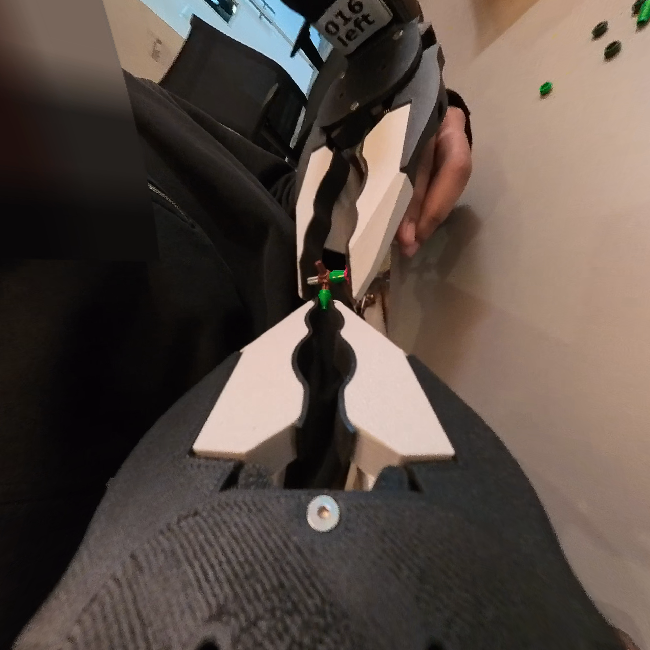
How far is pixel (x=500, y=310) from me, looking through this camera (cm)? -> Close to 17.7 cm.
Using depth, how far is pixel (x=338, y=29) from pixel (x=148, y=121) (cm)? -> roughly 19.5 cm
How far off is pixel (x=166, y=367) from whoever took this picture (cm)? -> About 21.3 cm.
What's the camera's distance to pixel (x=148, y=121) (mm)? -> 253 mm from the camera.
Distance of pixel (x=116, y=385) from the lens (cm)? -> 19.6 cm, roughly.
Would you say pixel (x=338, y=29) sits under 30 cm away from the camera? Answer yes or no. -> Yes.
